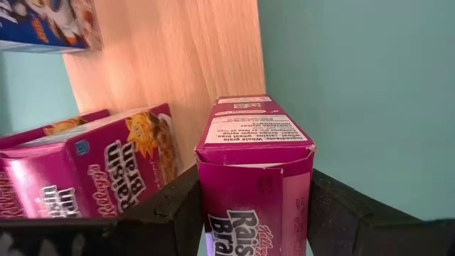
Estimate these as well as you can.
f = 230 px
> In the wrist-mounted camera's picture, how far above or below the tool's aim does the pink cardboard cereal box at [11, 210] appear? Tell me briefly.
Just 4.1 centimeters down.
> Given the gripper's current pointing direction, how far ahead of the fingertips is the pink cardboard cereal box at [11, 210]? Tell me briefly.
2.1 centimeters ahead.
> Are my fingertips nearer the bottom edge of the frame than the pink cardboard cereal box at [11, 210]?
No.
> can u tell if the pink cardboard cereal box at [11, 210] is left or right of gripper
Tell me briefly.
Left for the pink cardboard cereal box at [11, 210].
